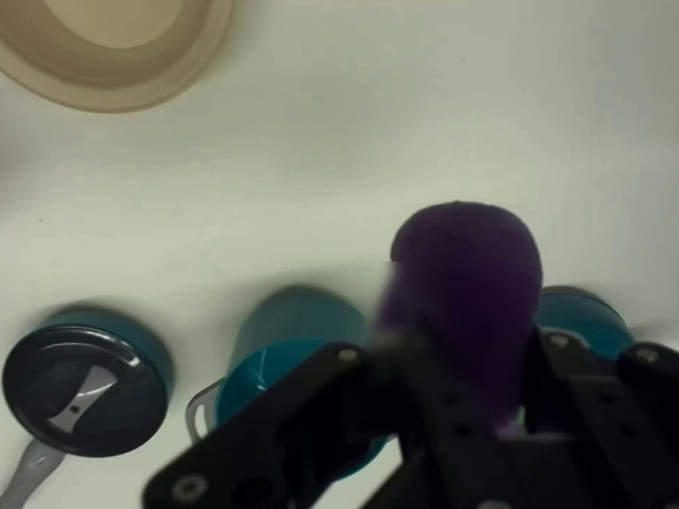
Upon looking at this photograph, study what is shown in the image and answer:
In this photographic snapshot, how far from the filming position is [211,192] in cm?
35.8

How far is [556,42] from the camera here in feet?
1.085

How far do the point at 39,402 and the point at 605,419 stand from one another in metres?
0.387

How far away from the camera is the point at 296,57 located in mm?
328

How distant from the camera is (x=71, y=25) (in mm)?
317

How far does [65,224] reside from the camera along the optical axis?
1.186 ft

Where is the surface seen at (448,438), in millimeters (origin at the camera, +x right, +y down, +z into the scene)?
(18, 31, 86)

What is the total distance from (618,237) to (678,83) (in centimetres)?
11.3

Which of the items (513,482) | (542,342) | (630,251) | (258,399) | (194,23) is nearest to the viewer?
(513,482)

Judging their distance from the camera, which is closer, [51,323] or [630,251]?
[51,323]

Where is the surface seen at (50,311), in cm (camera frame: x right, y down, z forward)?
(-20.9, 4.1, 38.4)

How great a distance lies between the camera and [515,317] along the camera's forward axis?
0.134 metres

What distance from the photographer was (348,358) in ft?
0.389

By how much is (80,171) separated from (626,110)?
369 mm

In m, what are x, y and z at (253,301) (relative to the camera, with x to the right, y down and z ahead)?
(-0.064, 0.035, 0.389)

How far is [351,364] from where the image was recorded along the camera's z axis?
0.382 feet

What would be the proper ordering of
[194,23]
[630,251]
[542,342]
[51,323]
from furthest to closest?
[630,251] > [51,323] > [194,23] > [542,342]

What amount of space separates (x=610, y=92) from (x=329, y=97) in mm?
190

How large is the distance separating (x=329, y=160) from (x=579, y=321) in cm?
21.2

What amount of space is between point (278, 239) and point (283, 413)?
0.277m

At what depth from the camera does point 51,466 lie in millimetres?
407

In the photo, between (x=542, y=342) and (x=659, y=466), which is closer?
(x=659, y=466)

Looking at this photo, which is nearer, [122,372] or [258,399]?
[258,399]
